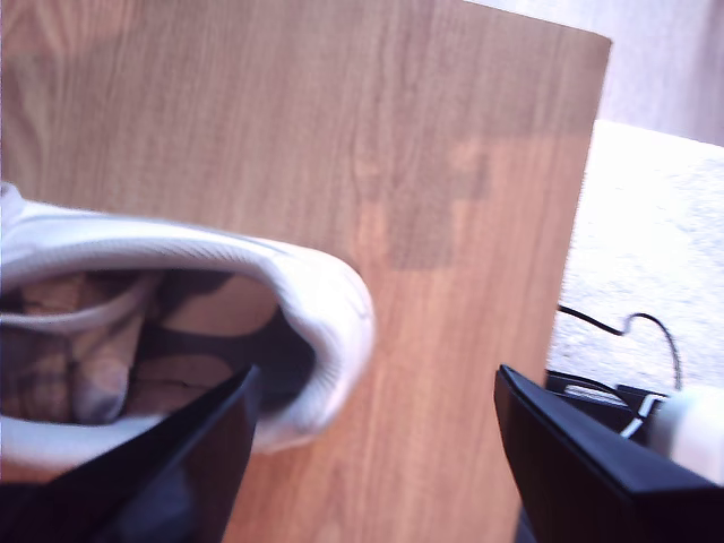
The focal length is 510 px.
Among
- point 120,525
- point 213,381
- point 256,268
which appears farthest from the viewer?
point 213,381

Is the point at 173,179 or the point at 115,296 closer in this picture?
the point at 115,296

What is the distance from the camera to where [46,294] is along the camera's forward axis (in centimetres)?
16.8

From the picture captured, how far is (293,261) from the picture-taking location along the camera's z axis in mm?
179

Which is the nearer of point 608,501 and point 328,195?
point 608,501

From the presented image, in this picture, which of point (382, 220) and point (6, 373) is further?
point (382, 220)

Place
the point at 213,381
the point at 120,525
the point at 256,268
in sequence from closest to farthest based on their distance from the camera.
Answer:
the point at 120,525 < the point at 256,268 < the point at 213,381

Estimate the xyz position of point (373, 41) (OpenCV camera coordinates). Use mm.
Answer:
(3, -114, 254)

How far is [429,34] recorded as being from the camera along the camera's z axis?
25.6 centimetres

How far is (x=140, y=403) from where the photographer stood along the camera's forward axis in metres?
0.19

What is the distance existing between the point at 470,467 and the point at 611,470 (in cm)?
18.3

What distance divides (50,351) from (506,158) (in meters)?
0.21

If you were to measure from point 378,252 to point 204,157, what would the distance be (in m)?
0.10

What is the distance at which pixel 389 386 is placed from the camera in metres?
0.25

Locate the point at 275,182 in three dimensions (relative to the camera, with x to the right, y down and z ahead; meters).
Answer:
(-0.046, -0.044, 0.251)

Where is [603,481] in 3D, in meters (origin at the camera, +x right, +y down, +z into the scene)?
(0.038, 0.034, 0.083)

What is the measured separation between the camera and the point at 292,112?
0.25 m

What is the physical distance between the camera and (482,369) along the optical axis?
0.835 ft

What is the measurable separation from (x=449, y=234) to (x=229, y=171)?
0.11 meters

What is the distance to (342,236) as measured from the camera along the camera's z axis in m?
0.25

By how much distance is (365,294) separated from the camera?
0.769 feet

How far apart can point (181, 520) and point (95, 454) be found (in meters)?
0.09

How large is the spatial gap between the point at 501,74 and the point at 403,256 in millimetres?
103
